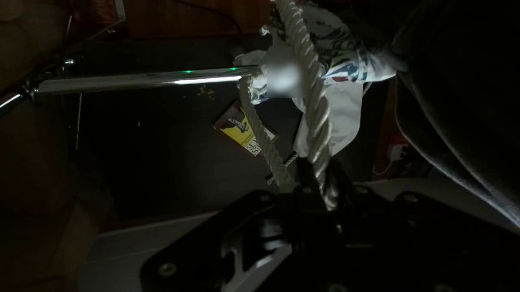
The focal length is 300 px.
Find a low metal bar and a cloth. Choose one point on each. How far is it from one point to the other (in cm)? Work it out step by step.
Low metal bar: at (143, 80), depth ~ 38.6 cm
Cloth: at (352, 67), depth ~ 44.3 cm
Offset across the image ~ 29.0 cm
Depth offset = 44.3 - 38.6 = 5.7 cm
Straight-line distance = sqrt(offset across the image**2 + depth offset**2) = sqrt(29.0**2 + 5.7**2) = 29.6 cm
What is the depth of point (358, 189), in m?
0.129
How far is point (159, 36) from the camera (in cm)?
113.9
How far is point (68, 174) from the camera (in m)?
0.921
